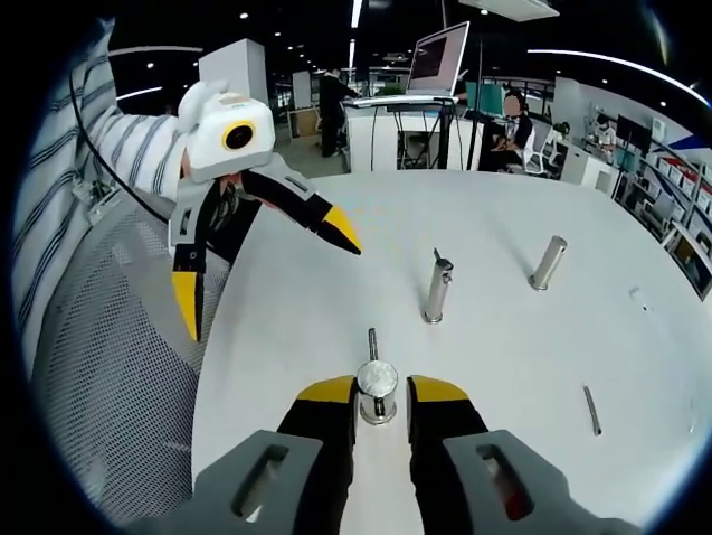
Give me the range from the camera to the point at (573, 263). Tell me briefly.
Roughly 236 millimetres from the viewpoint.
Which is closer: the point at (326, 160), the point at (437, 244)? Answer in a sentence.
That would be the point at (437, 244).
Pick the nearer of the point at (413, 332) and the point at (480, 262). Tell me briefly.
Closer: the point at (413, 332)
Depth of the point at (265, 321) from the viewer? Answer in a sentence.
It's roughly 212 millimetres from the lens.
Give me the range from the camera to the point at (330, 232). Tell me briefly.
Estimated at 213 millimetres.
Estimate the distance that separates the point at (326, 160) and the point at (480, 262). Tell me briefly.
About 3362 millimetres apart.
